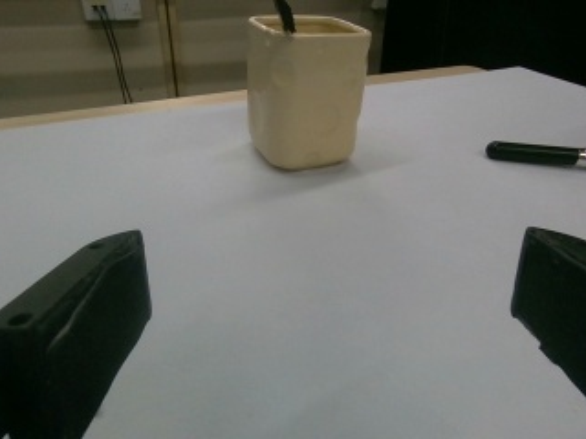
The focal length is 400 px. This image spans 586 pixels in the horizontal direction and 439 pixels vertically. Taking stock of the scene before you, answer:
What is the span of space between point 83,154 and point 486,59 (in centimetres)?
138.1

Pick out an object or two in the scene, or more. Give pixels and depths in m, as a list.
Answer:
- brush [581, 158]: 0.364 m
- cup [306, 88]: 0.293 m

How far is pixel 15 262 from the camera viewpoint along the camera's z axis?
0.766 ft

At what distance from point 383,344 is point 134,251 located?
15.0 centimetres

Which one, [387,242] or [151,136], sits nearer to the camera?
[387,242]

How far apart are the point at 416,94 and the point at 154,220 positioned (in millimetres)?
404

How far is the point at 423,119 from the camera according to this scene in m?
0.46

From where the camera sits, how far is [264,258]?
0.25 metres

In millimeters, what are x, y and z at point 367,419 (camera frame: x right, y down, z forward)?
(31, 85, 168)

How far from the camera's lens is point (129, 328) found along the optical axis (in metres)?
0.08

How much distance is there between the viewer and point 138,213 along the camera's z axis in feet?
0.92

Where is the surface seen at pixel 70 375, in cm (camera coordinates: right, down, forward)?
(-3.6, 2.5, 6.4)

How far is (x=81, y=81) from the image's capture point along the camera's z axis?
1.29 metres

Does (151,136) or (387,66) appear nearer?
(151,136)

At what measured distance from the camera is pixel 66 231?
10.23 inches

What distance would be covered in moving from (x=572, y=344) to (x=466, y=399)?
0.386 feet

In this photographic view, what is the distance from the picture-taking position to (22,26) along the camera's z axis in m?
1.14

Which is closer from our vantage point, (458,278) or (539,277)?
(539,277)
